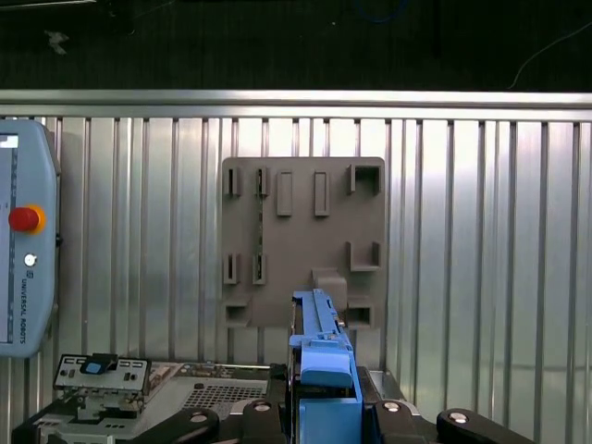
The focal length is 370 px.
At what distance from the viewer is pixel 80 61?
1.33 m

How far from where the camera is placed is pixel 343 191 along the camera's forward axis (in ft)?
1.52

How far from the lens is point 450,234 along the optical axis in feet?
1.54

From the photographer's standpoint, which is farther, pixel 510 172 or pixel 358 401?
pixel 510 172

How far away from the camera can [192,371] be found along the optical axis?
17.35 inches

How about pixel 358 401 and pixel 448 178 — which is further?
pixel 448 178

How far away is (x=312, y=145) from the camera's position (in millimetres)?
473

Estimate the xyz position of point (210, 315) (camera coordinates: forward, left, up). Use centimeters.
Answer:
(48.0, 11.3, -11.7)

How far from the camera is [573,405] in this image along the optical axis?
18.33 inches

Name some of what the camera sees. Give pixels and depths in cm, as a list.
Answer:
- grey fixture plate [306, 213]: 46.2 cm
- disk [320, 362]: 12.2 cm

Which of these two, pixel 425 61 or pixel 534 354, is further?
pixel 425 61

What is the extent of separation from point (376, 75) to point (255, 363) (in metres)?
1.13

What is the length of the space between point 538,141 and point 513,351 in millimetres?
272

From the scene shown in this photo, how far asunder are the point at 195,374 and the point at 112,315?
0.15m

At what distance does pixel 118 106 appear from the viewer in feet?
1.58

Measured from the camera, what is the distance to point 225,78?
130.8 cm

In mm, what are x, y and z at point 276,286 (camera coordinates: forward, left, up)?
(465, 26, -76)

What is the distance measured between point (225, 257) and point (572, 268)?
1.451ft
